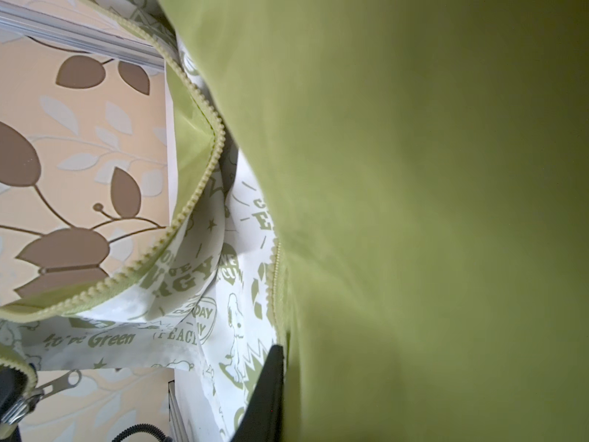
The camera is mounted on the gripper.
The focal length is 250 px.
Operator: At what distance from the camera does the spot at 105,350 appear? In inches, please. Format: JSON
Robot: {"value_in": 8.4}
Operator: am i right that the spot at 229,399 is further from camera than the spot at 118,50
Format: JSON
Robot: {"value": false}
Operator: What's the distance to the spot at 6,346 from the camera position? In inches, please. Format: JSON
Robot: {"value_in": 5.6}
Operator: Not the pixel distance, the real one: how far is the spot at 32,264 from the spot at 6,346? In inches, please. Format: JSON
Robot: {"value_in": 18.1}
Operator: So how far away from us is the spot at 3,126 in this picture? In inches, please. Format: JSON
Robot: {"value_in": 18.3}
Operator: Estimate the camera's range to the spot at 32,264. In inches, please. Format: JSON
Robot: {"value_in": 18.3}
